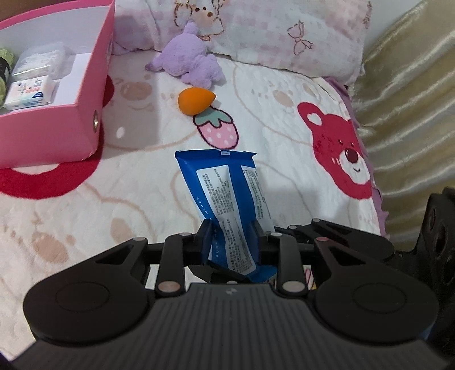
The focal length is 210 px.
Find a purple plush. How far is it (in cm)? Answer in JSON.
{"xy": [188, 63], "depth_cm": 28.7}
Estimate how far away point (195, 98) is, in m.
0.276
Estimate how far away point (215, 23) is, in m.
0.291
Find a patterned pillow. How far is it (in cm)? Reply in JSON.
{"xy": [270, 31], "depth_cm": 33.3}
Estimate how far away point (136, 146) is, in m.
0.251
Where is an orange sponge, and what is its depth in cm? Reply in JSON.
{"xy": [195, 101], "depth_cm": 27.7}
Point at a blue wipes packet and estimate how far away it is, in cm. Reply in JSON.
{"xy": [224, 184], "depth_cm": 16.2}
